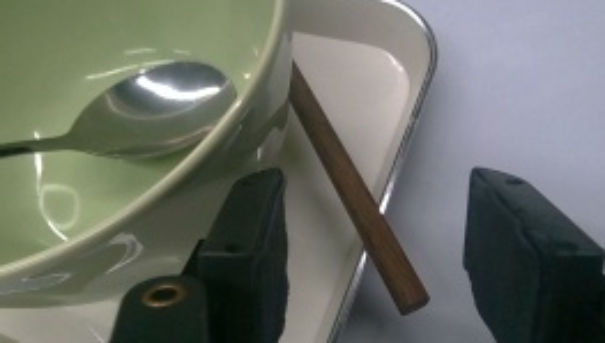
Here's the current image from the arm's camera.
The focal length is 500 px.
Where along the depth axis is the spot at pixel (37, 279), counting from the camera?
Approx. 9.0 centimeters
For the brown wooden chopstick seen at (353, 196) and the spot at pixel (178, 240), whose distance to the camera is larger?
The brown wooden chopstick seen at (353, 196)
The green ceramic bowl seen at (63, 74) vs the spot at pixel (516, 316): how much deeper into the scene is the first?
Approx. 9.9 centimeters
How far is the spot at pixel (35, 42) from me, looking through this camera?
Approx. 16.6 centimeters
